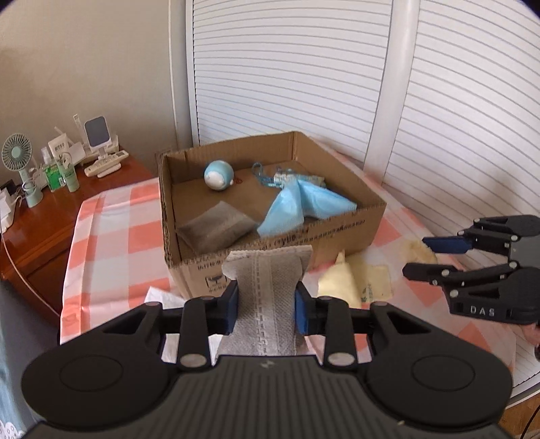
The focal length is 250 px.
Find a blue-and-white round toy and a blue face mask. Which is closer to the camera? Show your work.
Blue-and-white round toy: at (218, 175), depth ≈ 36.8 cm
Blue face mask: at (296, 206), depth ≈ 30.2 cm
Compare the depths: 30.2 < 36.8
Answer: blue face mask
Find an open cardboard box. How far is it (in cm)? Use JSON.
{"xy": [337, 233], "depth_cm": 26.8}
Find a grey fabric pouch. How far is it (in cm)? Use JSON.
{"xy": [268, 290], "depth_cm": 13.3}
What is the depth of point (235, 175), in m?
0.43
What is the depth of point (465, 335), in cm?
21.9
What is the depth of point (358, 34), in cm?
37.8
